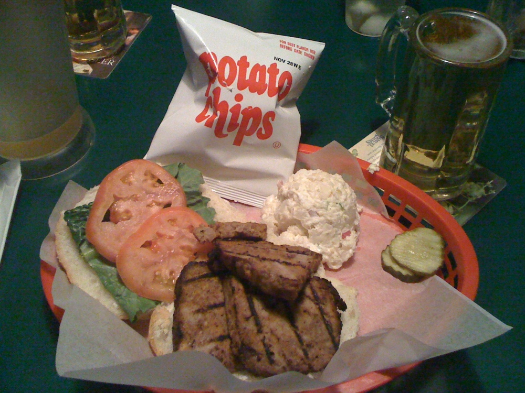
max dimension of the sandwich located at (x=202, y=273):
198mm
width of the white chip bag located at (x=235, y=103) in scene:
130mm
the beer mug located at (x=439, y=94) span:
130mm
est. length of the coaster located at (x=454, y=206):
117mm
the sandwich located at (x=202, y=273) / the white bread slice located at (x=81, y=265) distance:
91mm
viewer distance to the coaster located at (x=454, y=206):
525mm
